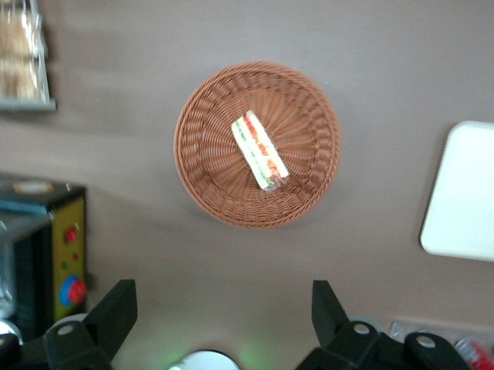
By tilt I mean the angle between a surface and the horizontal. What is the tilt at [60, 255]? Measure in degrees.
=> 89
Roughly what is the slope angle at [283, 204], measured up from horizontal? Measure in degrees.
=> 46
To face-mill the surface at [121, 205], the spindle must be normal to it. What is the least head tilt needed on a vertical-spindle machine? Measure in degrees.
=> 0
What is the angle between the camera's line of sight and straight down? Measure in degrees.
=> 14
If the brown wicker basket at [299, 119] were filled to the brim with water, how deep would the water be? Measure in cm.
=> 4.6
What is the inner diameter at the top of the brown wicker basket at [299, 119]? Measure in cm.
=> 27.7
